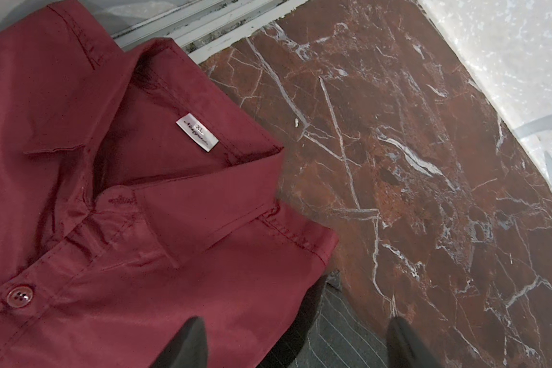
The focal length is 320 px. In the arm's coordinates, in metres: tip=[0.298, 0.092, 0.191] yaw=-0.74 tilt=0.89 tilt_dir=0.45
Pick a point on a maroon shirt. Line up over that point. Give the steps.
Maroon shirt: at (45, 225)
Spot straight below the gripper: (204, 305)
Error right in the image ~ -0.098 m
Error up in the image ~ 0.045 m
Image right, in the arm's axes = (cos(yaw), sin(yaw)) = (cos(-0.74), sin(-0.74)) = (0.738, -0.674)
Image up, in the arm's axes = (-sin(yaw), cos(yaw)) = (0.674, 0.738)
Move = error right * image right + error up * image up = -0.098 * (0.738, -0.674) + 0.045 * (0.674, 0.738) = (-0.042, 0.099) m
Goal = tip + move = (0.298, 0.092) + (-0.042, 0.099) = (0.256, 0.191) m
Length of the move = sqrt((-0.042)**2 + 0.099**2) = 0.108 m
Lined up to begin with (within 0.02 m)? 0.108 >= 0.02, so no
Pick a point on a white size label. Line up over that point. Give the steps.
White size label: at (189, 123)
Spot straight below the gripper: (204, 305)
Error right in the image ~ -0.021 m
Error up in the image ~ 0.124 m
Image right, in the arm's axes = (cos(yaw), sin(yaw)) = (cos(-0.74), sin(-0.74)) = (0.738, -0.674)
Image up, in the arm's axes = (-sin(yaw), cos(yaw)) = (0.674, 0.738)
Move = error right * image right + error up * image up = -0.021 * (0.738, -0.674) + 0.124 * (0.674, 0.738) = (0.068, 0.106) m
Goal = tip + move = (0.298, 0.092) + (0.068, 0.106) = (0.366, 0.198) m
Length of the move = sqrt(0.068**2 + 0.106**2) = 0.126 m
Lined up to begin with (within 0.02 m)? 0.126 >= 0.02, so no
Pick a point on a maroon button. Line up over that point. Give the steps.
Maroon button: at (19, 296)
Spot straight below the gripper: (204, 305)
Error right in the image ~ -0.102 m
Error up in the image ~ 0.007 m
Image right, in the arm's axes = (cos(yaw), sin(yaw)) = (cos(-0.74), sin(-0.74)) = (0.738, -0.674)
Image up, in the arm's axes = (-sin(yaw), cos(yaw)) = (0.674, 0.738)
Move = error right * image right + error up * image up = -0.102 * (0.738, -0.674) + 0.007 * (0.674, 0.738) = (-0.071, 0.074) m
Goal = tip + move = (0.298, 0.092) + (-0.071, 0.074) = (0.227, 0.166) m
Length of the move = sqrt((-0.071)**2 + 0.074**2) = 0.103 m
Lined up to begin with (within 0.02 m)? 0.103 >= 0.02, so no
